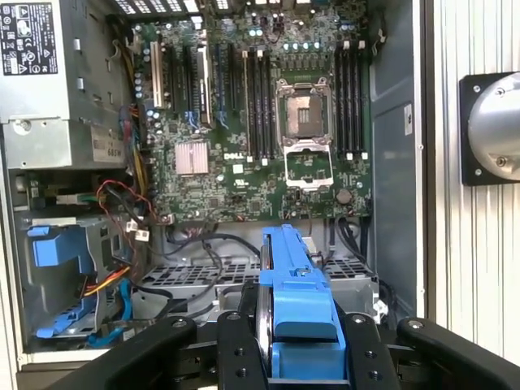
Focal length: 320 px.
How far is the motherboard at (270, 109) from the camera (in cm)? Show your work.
True size: about 31.1 cm
Endpoints: (143, 113), (368, 107)
Apparent size = sqrt((368 - 143)^2 + (113 - 107)^2) = 225 px
Depth = focal length * true size / apparent size = 320 * 31.1 / 225 = 44.2 cm
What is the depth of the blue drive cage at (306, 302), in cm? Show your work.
True size: about 1.9 cm
Endpoints: (273, 307), (333, 299)
Apparent size = sqrt((333 - 273)^2 + (307 - 299)^2) = 61 px
Depth = focal length * true size / apparent size = 320 * 1.9 / 61 = 10.0 cm
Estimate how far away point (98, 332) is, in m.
0.329
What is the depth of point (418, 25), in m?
0.304
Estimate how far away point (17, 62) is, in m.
0.296
